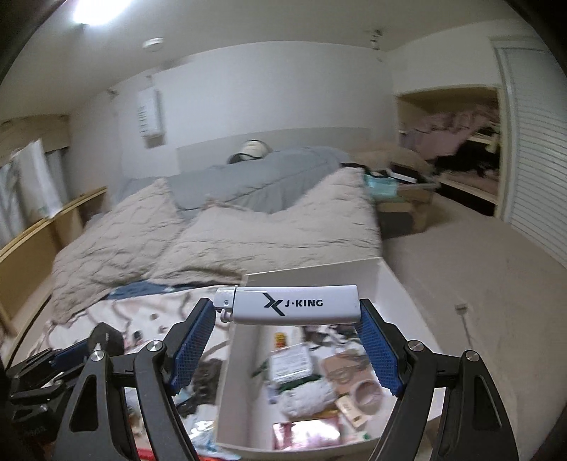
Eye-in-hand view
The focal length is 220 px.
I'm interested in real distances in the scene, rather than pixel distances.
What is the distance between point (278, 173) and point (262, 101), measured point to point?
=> Approximately 51.9 cm.
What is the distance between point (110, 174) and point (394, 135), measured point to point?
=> Approximately 187.5 cm.
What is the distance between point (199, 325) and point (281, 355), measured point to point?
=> Approximately 28.0 cm.
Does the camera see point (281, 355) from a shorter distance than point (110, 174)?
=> Yep.
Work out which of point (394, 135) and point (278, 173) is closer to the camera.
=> The nearer one is point (278, 173).
